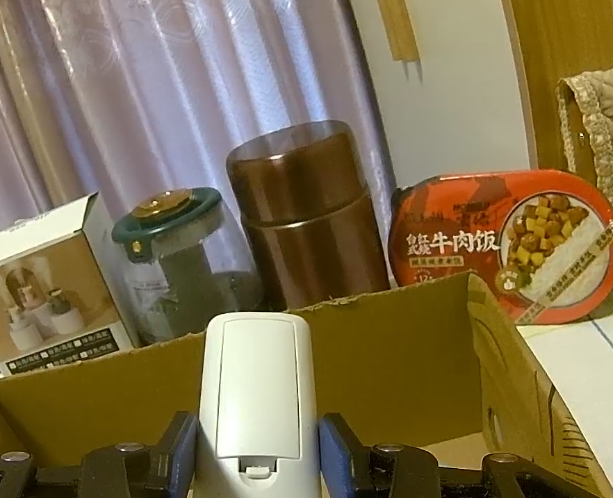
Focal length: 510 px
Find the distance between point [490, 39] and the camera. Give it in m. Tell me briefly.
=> Point [490, 39] sits about 0.519m away.
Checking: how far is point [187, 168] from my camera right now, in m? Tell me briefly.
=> The depth is 1.317m.
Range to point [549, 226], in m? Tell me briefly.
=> 0.395m or so.
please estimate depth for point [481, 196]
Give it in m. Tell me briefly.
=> Somewhere near 0.416m.
